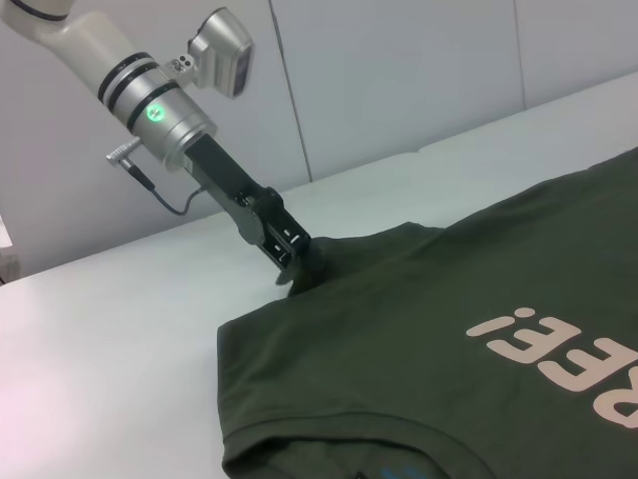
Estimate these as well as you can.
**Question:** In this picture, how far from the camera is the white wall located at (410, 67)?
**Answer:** 94.2 cm.

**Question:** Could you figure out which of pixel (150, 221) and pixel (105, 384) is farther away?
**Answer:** Pixel (150, 221).

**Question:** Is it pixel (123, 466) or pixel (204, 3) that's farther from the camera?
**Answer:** Pixel (204, 3).

